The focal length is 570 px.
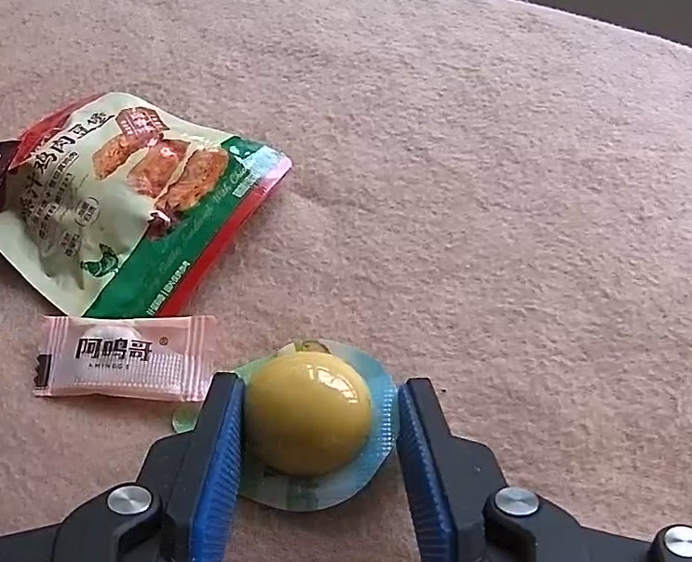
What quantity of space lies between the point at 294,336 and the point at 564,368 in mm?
69

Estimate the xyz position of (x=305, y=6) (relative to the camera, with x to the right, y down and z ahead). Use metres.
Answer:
(-0.017, -0.120, 0.230)

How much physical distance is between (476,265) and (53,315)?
0.118 m

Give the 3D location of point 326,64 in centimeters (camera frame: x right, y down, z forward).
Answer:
(-0.7, -8.1, 20.5)

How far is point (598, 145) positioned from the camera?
18.3cm

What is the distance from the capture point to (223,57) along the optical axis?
0.209 meters

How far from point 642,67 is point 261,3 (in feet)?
0.563

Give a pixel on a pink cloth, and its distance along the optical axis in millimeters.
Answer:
(592, 180), 173 millimeters

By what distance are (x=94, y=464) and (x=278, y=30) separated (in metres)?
0.180

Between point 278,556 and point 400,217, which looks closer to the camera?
point 278,556

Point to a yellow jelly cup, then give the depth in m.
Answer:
[308,427], 0.109 m

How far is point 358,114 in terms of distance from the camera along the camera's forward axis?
189mm

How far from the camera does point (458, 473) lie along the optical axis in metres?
0.089

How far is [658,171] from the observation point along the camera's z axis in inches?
6.95

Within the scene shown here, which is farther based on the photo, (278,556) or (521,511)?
(278,556)

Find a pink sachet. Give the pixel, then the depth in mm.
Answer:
(127, 368), 132 mm

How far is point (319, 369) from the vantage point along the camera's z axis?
4.47 inches

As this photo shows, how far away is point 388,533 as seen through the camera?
0.375 ft

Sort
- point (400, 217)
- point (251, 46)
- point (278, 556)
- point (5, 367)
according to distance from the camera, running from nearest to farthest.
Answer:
1. point (278, 556)
2. point (5, 367)
3. point (400, 217)
4. point (251, 46)

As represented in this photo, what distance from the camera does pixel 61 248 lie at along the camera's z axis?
0.491ft
